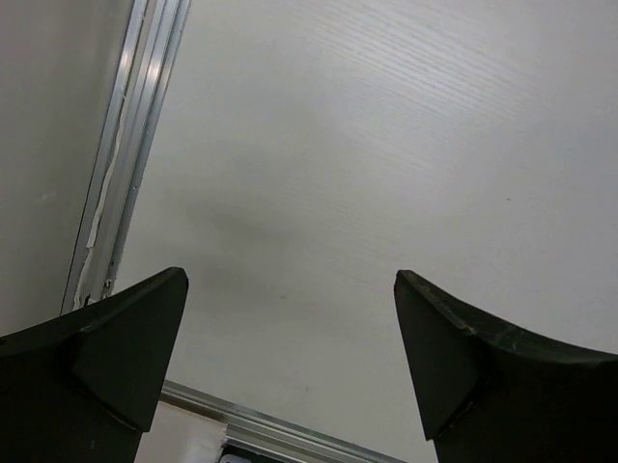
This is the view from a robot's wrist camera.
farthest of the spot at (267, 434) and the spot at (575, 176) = the spot at (267, 434)
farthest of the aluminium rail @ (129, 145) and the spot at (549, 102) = the aluminium rail @ (129, 145)
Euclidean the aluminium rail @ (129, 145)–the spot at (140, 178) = 36 millimetres
